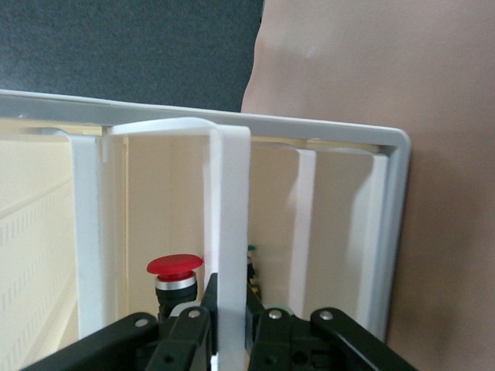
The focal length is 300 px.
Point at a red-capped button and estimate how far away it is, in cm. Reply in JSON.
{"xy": [172, 268], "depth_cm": 20.6}
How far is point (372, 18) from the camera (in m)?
0.274
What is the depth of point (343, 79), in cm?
31.2
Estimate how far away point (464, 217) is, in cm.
19.1
